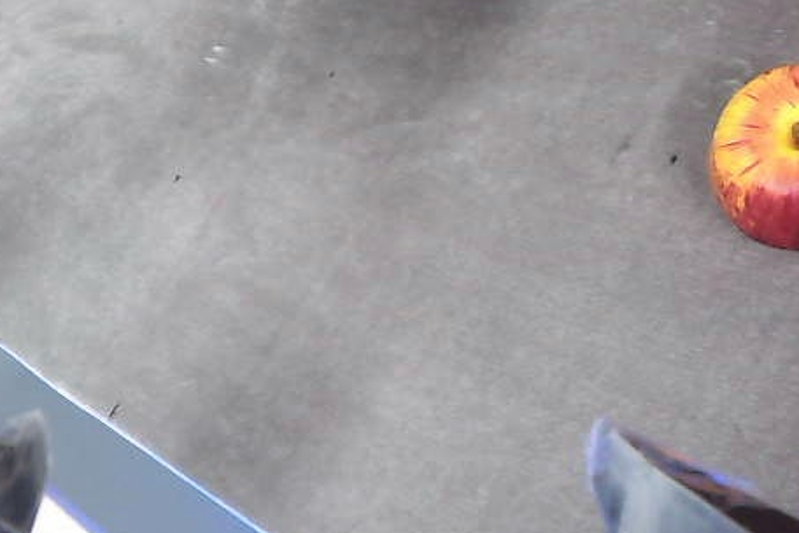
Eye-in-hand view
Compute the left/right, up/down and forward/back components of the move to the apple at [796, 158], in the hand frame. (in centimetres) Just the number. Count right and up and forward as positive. (17.8, 1.1, 18.0)
